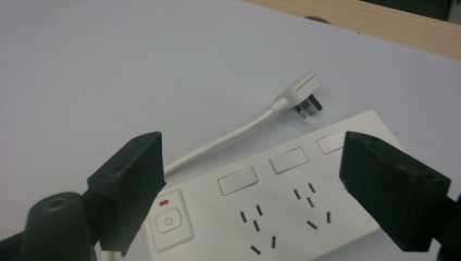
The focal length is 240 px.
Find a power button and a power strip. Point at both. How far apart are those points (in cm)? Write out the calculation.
Power button: pixel (169, 220), depth ≈ 16.8 cm
Power strip: pixel (268, 209), depth ≈ 17.3 cm
Gap in the image plane ≈ 7.2 cm
Depth gap = 17.3 - 16.8 = 0.5 cm
Distance = √(gap in the image plane² + depth gap²) = √(7.2² + 0.5²) = 7.2 cm
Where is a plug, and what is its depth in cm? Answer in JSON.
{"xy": [297, 98], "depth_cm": 20.8}
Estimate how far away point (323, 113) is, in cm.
23.4
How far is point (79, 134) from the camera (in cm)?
23.6
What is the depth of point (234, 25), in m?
0.299
